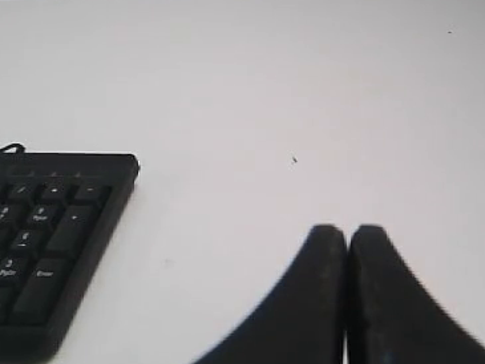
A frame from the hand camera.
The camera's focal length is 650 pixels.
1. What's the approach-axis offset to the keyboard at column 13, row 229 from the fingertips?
21 cm ahead.
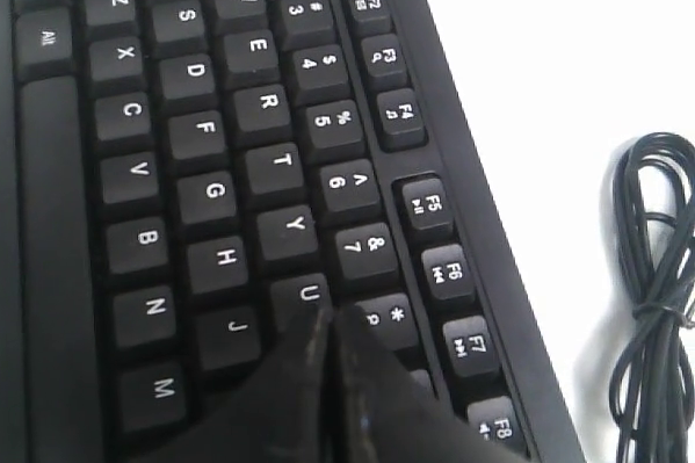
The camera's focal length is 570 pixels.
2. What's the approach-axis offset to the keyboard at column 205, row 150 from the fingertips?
5 cm ahead.
